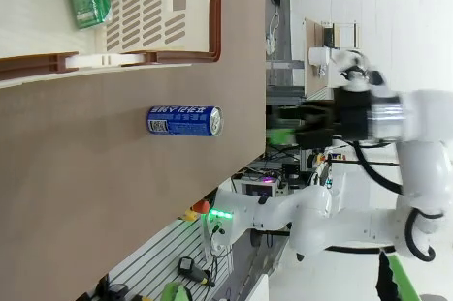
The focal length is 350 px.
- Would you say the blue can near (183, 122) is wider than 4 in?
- no
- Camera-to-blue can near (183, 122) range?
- around 23.0 in
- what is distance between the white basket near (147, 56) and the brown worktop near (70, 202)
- around 11.1 in
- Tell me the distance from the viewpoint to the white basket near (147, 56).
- around 10.7 in
